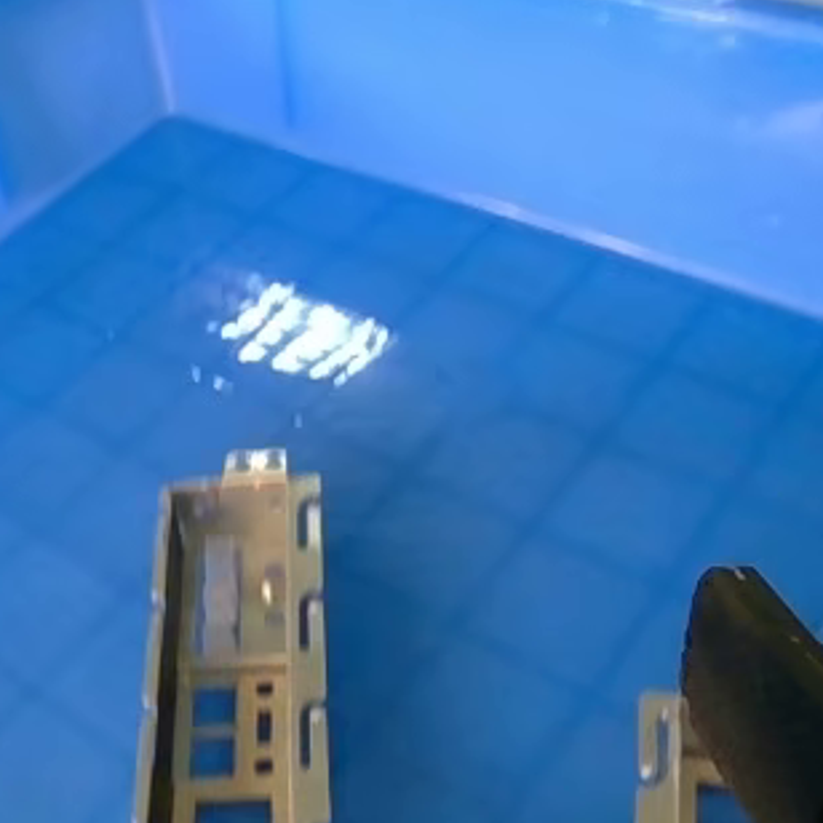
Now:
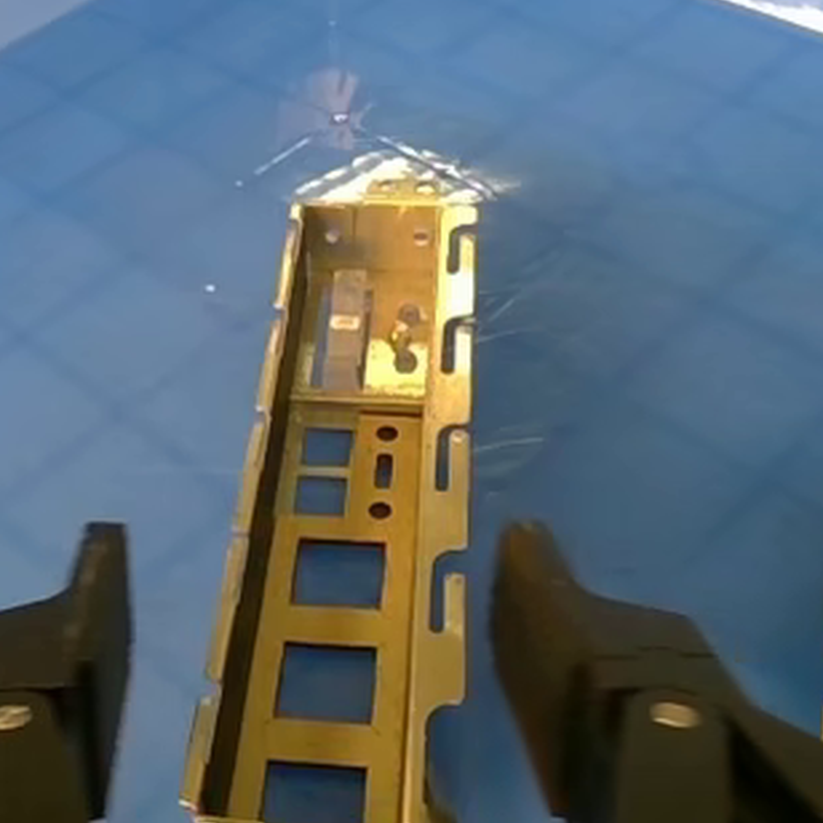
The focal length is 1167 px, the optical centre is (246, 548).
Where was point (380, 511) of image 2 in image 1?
[264, 768]
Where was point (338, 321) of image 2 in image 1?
[212, 587]
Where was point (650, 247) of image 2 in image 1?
[477, 475]
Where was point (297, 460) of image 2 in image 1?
[189, 723]
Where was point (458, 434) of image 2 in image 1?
[317, 712]
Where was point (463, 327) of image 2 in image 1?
[315, 602]
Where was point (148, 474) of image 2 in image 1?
[60, 746]
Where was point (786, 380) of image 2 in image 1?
[601, 595]
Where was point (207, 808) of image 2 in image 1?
out of view
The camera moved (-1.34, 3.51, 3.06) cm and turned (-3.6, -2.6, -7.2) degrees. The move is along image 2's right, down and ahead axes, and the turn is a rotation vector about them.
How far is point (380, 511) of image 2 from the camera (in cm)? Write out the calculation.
Same point in image 1: (264, 768)
Lens distortion: small
With the camera's turn undone = (264, 768) rotated by (3.6, 2.6, 7.2) degrees = (294, 697)
Disparity in y = 697 - 511 = 186 px
Pixels from centre = 697 - 548 = 149 px
Depth = (focal length * move down - pixels from centre * move ahead) / disparity = (1167 * 3.51 - 149 * 3.06) / 186 = (4096.17 - 455.94) / 186 = 3640.23 / 186 = 19.6 cm
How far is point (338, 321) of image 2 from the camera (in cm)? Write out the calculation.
Same point in image 1: (212, 587)
Lens distortion: small
With the camera's turn undone = (212, 587) rotated by (3.6, 2.6, 7.2) degrees = (265, 513)
Disparity in y = 513 - 321 = 192 px
Pixels from centre = 513 - 548 = -35 px
Depth = (focal length * move down - pixels from centre * move ahead) / disparity = (1167 * 3.51 - (-35) * 3.06) / 192 = (4096.17 - (-107.1)) / 192 = 4203.27 / 192 = 21.9 cm
